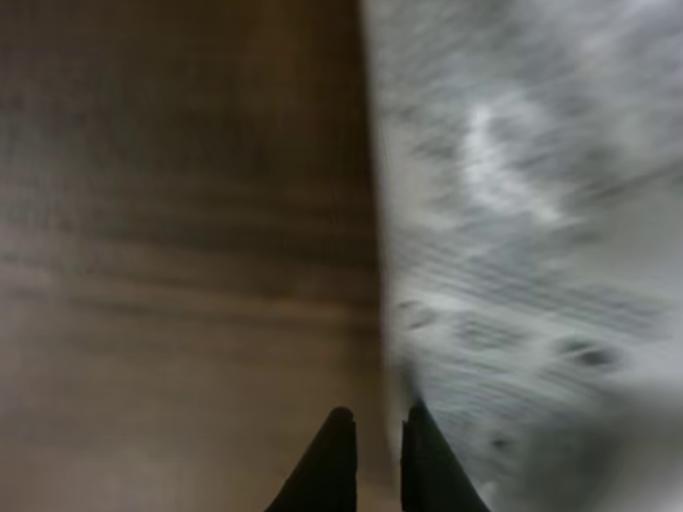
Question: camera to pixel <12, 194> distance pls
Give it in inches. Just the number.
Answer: 4.2

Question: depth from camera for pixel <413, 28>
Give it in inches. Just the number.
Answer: 3.1

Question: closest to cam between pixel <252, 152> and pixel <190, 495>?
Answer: pixel <252, 152>

